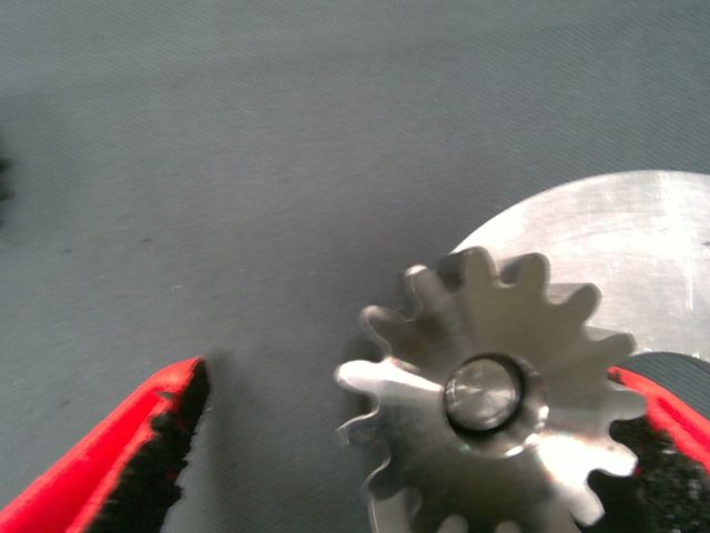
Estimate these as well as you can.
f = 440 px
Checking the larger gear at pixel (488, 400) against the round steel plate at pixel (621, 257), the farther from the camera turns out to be the round steel plate.
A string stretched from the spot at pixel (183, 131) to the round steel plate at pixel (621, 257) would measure 5 in.
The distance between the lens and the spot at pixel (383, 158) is 4 in.
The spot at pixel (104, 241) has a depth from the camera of 4 in.
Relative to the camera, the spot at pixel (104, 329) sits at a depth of 4 in.
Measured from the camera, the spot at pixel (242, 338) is 4 in away.
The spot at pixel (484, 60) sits 4 in from the camera.
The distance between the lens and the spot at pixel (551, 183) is 4 in.
